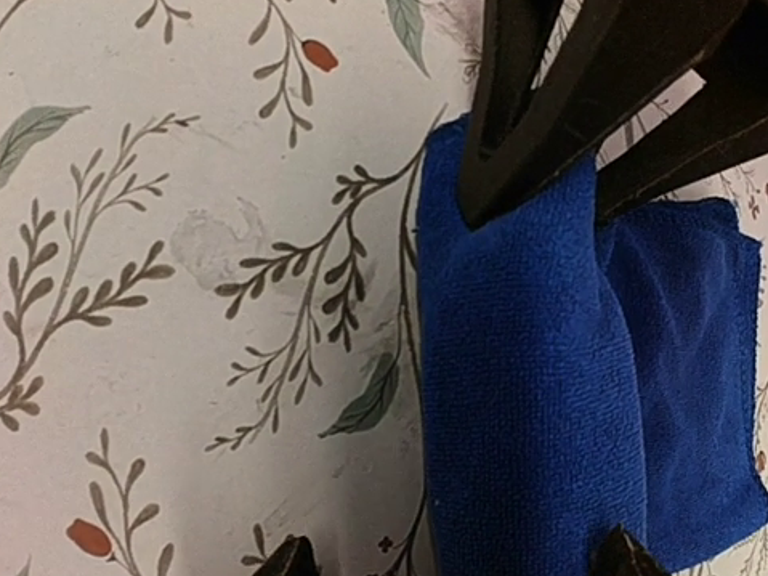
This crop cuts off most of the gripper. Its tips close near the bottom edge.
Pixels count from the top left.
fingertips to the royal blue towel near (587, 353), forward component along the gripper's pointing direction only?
approx. 0.025 metres
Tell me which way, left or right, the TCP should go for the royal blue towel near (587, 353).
right
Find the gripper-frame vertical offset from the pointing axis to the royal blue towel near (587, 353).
0.031 metres up
